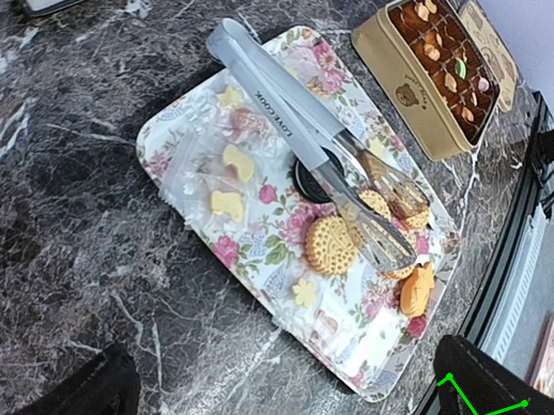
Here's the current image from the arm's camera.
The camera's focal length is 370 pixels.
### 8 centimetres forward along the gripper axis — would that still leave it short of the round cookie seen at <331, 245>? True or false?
true

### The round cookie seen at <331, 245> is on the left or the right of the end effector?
right

